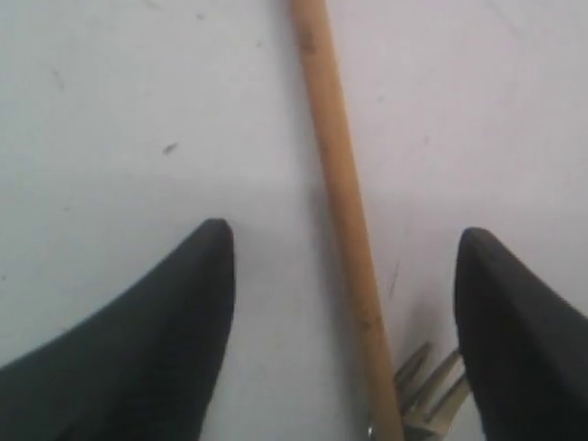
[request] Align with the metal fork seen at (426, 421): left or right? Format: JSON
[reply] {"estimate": "right"}
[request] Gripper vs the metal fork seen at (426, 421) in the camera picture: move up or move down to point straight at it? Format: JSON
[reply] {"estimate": "down"}
